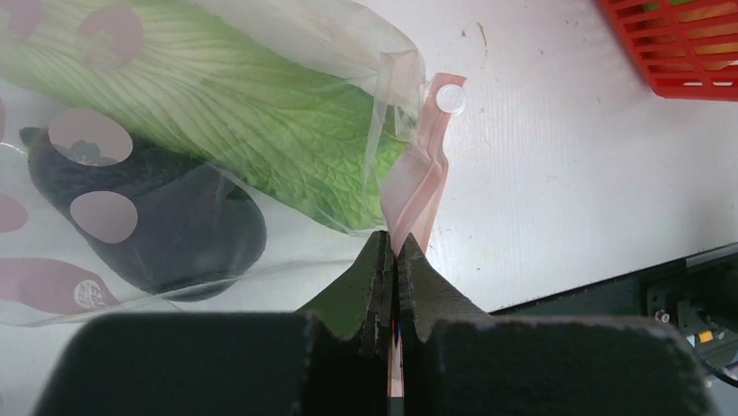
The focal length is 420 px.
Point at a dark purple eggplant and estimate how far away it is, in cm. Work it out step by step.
Location: (193, 245)
Endpoints: (97, 254), (170, 152)
Apparent size = sqrt((170 - 97)**2 + (254 - 152)**2) = 125 px
True size ~ 8.0 cm
Depth = focal length * true size / apparent size = 420 * 8.0 / 125 = 26.9 cm
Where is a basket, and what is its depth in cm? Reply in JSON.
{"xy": [702, 10], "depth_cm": 27.6}
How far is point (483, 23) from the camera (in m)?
0.321
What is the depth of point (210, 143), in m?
0.263
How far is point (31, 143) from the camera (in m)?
0.243
